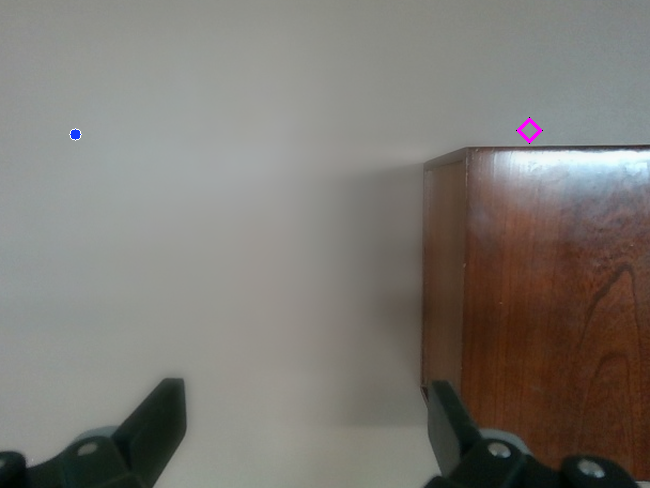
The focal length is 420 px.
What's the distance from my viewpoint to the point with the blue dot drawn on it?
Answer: 612 mm
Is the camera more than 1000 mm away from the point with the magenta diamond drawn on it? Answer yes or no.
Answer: no
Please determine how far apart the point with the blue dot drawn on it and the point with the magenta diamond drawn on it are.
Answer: 661 mm
